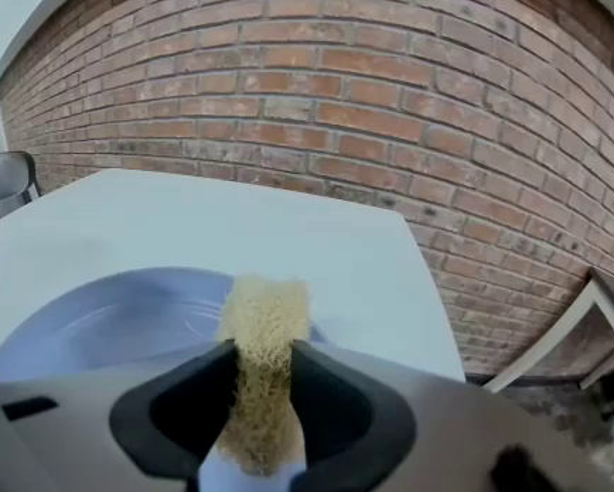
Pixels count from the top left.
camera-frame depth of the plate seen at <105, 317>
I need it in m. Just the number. 0.121
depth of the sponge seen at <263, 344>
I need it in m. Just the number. 0.104
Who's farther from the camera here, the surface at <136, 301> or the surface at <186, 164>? surface at <186, 164>
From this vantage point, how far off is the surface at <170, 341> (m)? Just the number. 0.137
